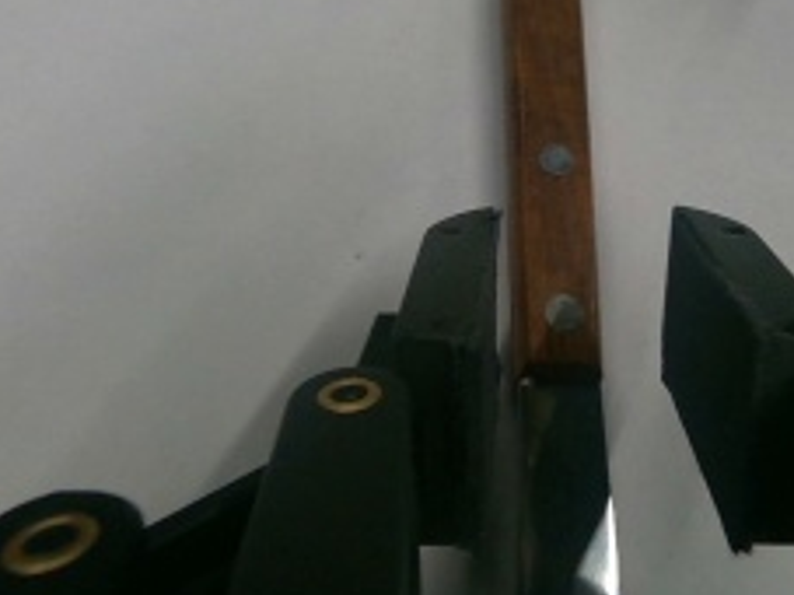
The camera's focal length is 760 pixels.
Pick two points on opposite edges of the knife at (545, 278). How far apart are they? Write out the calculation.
Actual size ≈ 1.1 cm
Edge pixels: (513, 279), (597, 277)
Size in pixels = sqrt((597 - 513)^2 + (279 - 277)^2) = 84 px
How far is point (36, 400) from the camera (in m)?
0.11
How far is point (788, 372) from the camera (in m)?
0.07
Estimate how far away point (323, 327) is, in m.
0.12
